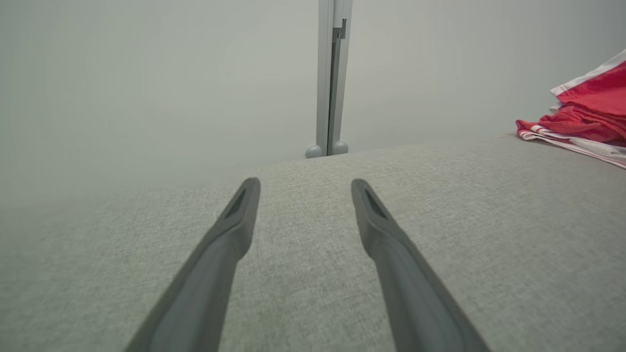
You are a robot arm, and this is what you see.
- which farther the spot at (486, 100) vs the spot at (505, 148): The spot at (486, 100)
- Euclidean distance the spot at (486, 100) to the spot at (251, 87): 66.1 cm
- the spot at (211, 95) z-depth: 45.7 cm
- Distance (the spot at (211, 95), the spot at (202, 71)): 4.4 cm
- Euclidean the spot at (505, 148)–the spot at (152, 141): 58.4 cm
